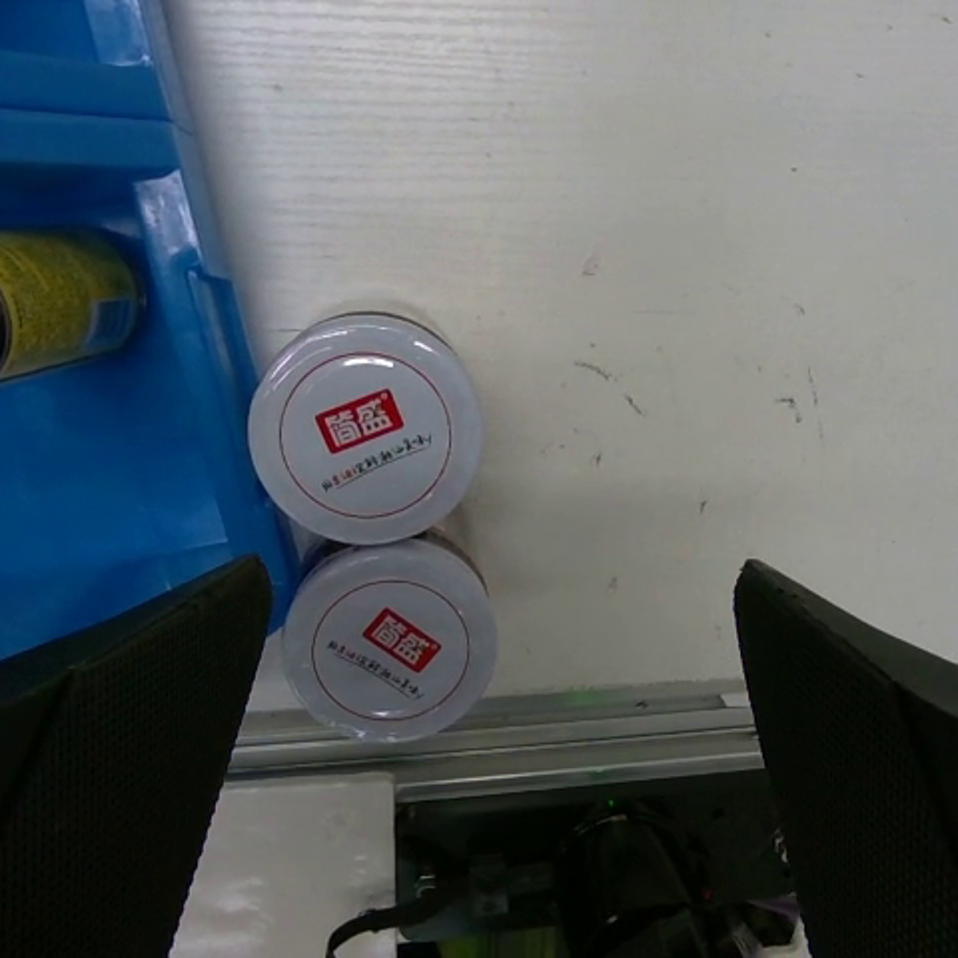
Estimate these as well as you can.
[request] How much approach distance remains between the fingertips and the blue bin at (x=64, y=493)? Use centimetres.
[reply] 9.6 centimeters
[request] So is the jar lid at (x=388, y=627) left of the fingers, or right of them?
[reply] left
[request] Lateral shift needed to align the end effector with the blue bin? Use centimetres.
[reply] 16.6 centimeters to the left
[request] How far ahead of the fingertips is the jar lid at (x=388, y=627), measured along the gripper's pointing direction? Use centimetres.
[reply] 2.8 centimeters
